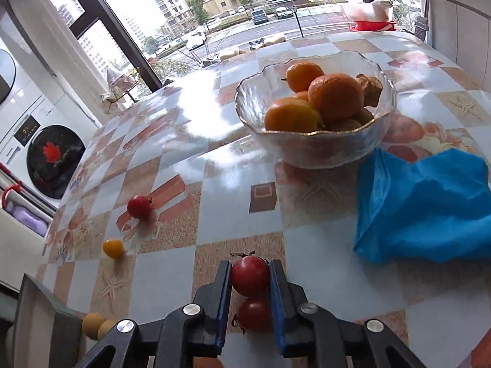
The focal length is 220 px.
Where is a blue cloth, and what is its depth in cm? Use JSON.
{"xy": [433, 207], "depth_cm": 9.6}
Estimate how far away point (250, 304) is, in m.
0.109
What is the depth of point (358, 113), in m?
0.118
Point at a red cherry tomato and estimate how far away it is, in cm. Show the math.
Position in the image: (249, 272)
Endpoints: (250, 255), (250, 297)
Span in pixels = 297 - 255 = 42 px
Actual span: about 2.2 cm
Distance from the camera = focal length * actual span / span in pixels = 220 * 2.2 / 42 = 11.5 cm
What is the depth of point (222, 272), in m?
0.104
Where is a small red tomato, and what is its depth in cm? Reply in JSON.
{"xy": [139, 207], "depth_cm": 18.5}
